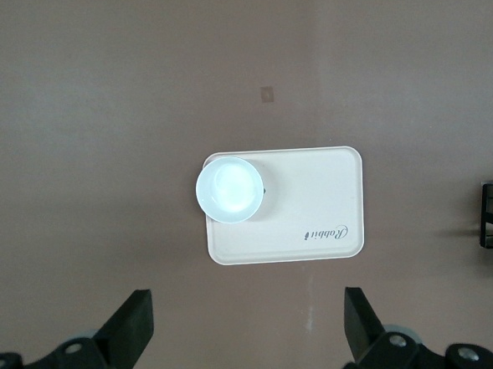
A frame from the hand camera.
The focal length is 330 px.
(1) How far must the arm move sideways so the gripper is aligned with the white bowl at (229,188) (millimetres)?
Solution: 66 mm left.
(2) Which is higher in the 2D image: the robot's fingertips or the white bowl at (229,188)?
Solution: The white bowl at (229,188).
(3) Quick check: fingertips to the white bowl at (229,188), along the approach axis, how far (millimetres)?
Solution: Approximately 442 mm.
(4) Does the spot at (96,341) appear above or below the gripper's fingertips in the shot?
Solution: Below.
